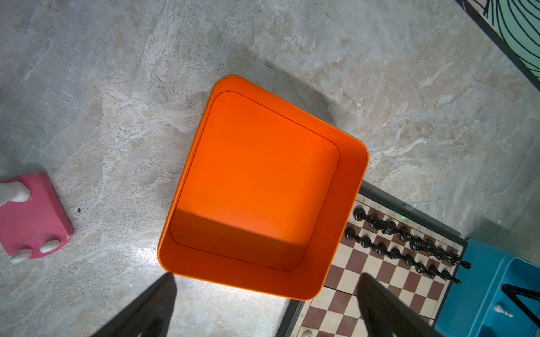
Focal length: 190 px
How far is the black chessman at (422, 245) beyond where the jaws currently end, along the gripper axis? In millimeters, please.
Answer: about 131mm
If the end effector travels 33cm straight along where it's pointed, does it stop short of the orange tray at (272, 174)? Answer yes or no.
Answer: no
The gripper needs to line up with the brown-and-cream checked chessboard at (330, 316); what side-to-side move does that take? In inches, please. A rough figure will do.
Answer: right by 4in
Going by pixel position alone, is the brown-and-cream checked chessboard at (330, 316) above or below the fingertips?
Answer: below
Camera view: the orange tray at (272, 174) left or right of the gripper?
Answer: right
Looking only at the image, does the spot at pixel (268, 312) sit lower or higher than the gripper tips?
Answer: lower
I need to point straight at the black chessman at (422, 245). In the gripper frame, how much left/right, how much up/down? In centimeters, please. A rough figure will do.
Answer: right by 22cm, down by 12cm
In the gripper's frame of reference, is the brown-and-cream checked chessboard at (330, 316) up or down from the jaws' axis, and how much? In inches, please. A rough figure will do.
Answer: down by 9in
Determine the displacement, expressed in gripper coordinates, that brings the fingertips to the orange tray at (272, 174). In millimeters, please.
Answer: right by 11mm, down by 25mm, forward by 159mm
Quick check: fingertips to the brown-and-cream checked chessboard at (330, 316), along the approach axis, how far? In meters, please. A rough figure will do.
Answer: about 0.10m
